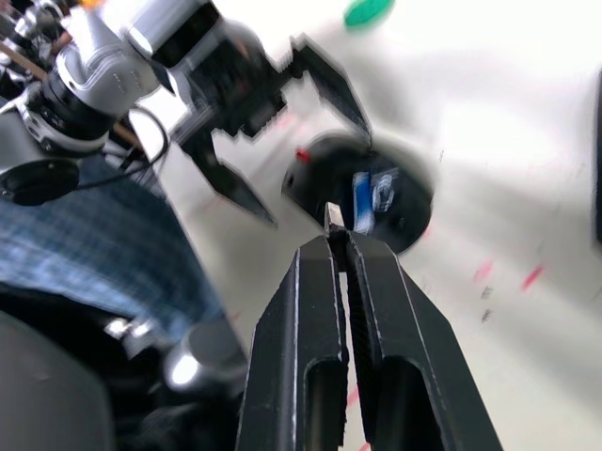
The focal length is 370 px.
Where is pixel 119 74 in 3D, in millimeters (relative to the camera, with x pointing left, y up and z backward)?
(129, 106, -263)

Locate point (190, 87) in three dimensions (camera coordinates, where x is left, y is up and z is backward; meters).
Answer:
(0.067, 0.082, -0.223)

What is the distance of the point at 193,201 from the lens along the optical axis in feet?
1.11

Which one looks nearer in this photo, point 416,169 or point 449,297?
point 449,297

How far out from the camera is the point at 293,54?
22.8cm

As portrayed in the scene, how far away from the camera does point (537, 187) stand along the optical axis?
0.17 metres

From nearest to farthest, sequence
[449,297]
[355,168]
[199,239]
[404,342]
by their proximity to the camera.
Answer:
[404,342]
[449,297]
[355,168]
[199,239]

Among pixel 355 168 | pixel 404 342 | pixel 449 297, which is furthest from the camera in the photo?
pixel 355 168

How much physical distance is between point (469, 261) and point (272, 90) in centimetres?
15.2

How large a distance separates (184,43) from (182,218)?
17.8cm

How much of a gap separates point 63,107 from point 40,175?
0.221 ft

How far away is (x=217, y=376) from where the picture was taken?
38.4 centimetres

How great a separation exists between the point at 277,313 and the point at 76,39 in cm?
28.7

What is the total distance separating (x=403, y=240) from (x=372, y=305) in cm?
13.3

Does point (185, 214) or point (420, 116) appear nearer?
point (420, 116)

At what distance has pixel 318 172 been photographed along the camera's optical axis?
22.3 cm

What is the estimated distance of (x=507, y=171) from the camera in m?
0.19

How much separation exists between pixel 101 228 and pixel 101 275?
91 millimetres

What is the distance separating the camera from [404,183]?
195 mm

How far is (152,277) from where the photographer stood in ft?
2.53

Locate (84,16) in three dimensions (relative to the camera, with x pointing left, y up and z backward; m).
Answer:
(0.150, 0.144, -0.255)

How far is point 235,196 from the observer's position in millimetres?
215

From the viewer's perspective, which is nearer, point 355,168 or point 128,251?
point 355,168
